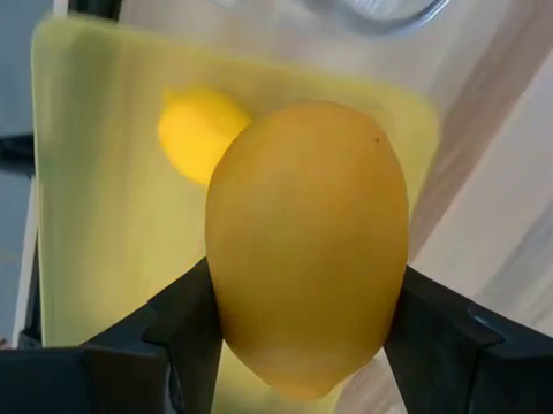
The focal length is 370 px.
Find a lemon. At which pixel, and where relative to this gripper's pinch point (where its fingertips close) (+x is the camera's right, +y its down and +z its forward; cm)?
(199, 132), offset (-4.6, -5.8, 8.2)

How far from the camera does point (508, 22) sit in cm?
18.3

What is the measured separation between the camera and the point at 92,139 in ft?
0.730

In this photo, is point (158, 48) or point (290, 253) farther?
point (158, 48)

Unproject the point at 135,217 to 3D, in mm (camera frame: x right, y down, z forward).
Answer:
(-101, 8, 264)

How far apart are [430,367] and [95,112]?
21.7 cm

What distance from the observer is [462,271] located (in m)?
0.227

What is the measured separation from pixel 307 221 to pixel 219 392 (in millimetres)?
273

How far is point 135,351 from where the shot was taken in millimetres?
56

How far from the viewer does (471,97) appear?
0.197 metres

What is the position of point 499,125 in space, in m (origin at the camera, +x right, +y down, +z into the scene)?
(0.117, -0.043, 0.198)

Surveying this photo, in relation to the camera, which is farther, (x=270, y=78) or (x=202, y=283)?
(x=270, y=78)

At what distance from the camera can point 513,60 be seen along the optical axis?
18.8 cm

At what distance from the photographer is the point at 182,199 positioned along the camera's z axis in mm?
253

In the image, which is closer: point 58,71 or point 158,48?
point 58,71

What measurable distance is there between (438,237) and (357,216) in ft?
0.552

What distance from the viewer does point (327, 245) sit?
0.076m

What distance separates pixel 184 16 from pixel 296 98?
0.267 feet
